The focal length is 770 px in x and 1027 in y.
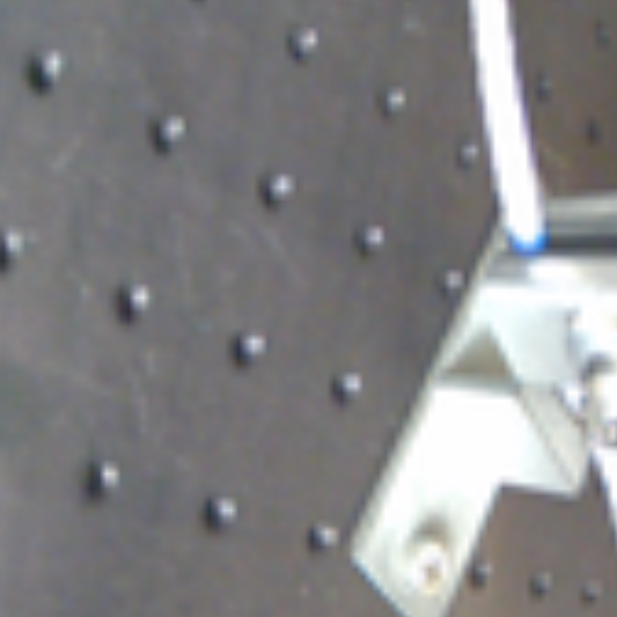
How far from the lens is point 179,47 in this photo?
144mm

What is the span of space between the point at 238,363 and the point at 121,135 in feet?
0.13

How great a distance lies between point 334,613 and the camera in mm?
163

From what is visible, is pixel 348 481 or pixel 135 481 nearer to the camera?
pixel 135 481

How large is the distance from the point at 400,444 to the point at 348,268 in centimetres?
3.3

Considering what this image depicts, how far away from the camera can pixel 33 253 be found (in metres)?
0.13

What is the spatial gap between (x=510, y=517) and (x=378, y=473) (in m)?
0.05

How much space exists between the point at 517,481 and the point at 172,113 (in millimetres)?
103

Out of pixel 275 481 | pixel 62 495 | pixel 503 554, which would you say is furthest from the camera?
pixel 503 554

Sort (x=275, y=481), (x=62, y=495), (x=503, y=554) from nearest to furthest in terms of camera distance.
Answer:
1. (x=62, y=495)
2. (x=275, y=481)
3. (x=503, y=554)

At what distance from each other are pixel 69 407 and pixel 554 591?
0.459 ft

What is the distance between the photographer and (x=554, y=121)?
8.08 inches

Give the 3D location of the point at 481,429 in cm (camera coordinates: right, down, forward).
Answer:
(3.9, 2.1, 17.2)

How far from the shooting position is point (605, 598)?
0.713 feet

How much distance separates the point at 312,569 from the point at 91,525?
0.161ft

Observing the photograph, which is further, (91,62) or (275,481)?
(275,481)

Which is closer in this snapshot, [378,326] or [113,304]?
[113,304]

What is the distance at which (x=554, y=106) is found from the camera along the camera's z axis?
0.20 meters

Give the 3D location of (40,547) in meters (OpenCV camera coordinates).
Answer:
(-0.047, 0.032, 0.129)

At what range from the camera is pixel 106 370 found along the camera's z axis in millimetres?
136

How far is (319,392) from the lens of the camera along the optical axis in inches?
6.37

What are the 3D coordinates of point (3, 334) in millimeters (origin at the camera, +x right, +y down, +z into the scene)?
(-52, 3, 126)

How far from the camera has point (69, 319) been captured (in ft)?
0.43
